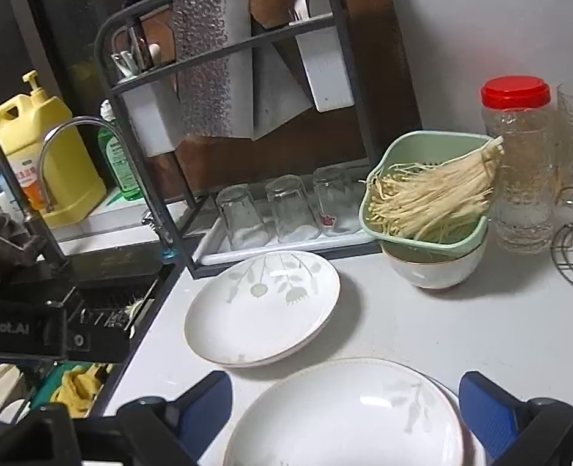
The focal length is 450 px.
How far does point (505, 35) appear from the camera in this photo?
51.9 centimetres

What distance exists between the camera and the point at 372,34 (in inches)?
20.64

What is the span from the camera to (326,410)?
0.38 meters

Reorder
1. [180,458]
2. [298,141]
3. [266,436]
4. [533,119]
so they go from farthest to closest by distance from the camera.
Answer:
[298,141]
[533,119]
[266,436]
[180,458]

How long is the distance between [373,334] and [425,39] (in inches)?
15.55

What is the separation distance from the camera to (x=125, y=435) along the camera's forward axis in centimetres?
7.7

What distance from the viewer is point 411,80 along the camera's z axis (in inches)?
21.26

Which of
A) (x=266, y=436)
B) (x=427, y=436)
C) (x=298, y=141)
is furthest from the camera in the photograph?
(x=298, y=141)

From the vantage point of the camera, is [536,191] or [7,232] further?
[7,232]

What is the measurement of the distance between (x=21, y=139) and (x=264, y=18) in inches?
24.22

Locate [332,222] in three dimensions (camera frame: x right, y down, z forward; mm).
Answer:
(62, -14, 616)

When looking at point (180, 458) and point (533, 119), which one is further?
point (533, 119)

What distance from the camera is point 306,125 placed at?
590 millimetres

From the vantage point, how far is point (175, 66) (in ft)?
1.58

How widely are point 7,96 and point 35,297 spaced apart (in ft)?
1.59

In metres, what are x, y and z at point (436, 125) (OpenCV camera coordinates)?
(0.212, -0.159, 0.615)

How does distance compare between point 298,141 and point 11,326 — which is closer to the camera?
point 11,326

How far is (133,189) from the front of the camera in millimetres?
872

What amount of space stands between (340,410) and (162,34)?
46.3 cm

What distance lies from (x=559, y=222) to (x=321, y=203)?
31.5 centimetres

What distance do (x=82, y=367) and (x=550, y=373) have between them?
66.0cm

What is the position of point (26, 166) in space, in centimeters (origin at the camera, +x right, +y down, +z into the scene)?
(-54.1, -14.5, 82.2)

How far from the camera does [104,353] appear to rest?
8.61 inches
